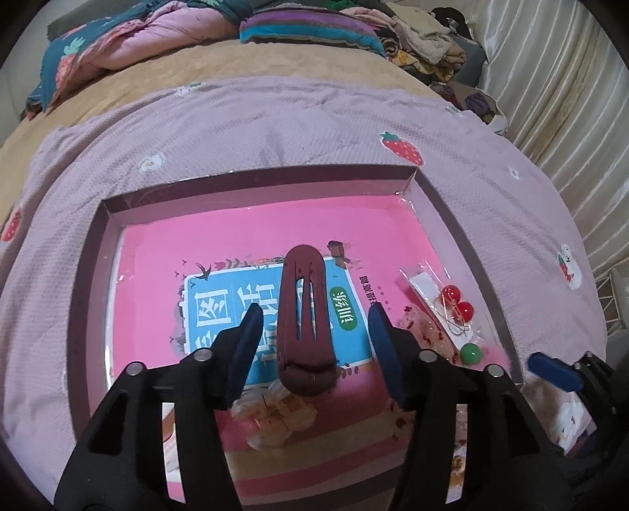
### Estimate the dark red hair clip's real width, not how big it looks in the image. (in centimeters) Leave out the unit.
3.3

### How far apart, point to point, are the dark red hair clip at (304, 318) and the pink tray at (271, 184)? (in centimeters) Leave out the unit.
11.4

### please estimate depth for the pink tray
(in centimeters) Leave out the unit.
19.7

